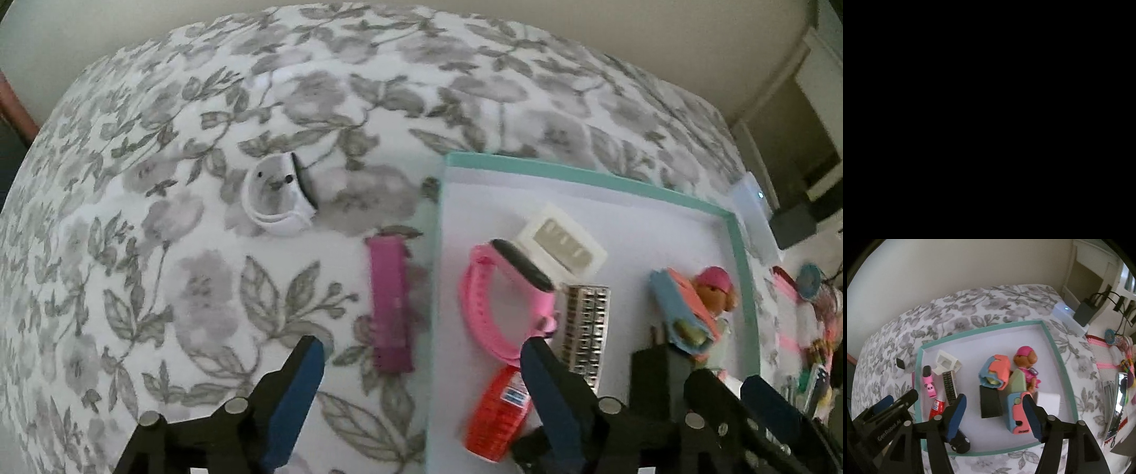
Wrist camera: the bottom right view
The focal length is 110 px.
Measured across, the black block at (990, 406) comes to 29mm.
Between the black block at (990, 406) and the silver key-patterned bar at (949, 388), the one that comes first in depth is the black block.
